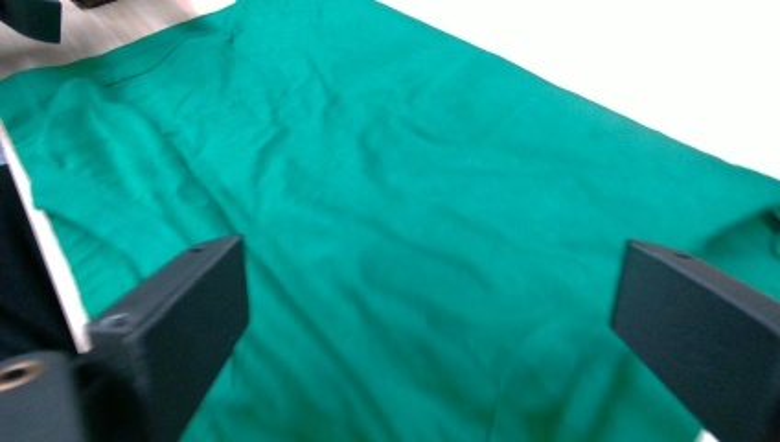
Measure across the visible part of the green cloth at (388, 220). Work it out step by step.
True span: about 30.5 cm
Edge pixels: (51, 219), (769, 222)
Span in the image = sqrt((769 - 51)^2 + (222 - 219)^2) = 718 px
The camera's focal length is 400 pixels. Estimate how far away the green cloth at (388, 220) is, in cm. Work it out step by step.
Distance from the camera = focal length * true span / span in the image = 400 * 30.5 / 718 = 17.0 cm
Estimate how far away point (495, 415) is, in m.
0.124
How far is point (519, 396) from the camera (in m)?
0.127
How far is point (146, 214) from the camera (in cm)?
17.5
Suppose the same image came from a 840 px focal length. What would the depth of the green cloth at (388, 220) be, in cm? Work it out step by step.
Distance from the camera = focal length * true span / span in the image = 840 * 30.5 / 718 = 35.7 cm
